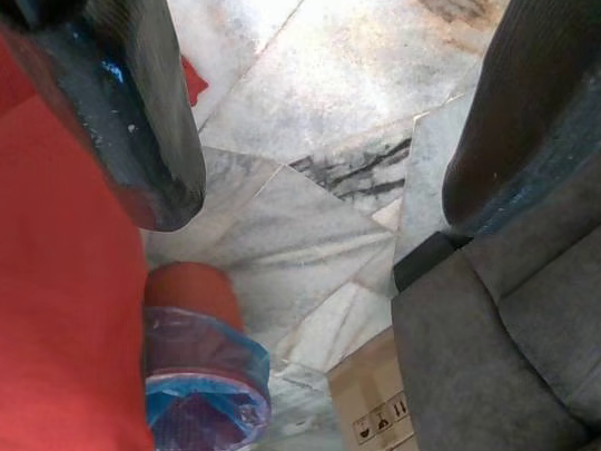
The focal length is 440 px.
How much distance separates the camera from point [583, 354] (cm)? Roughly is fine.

55

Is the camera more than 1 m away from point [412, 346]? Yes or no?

no

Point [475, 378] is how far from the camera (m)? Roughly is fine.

0.67

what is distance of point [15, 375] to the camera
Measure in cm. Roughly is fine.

23

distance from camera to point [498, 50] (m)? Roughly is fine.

0.08

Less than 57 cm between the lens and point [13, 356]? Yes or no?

yes

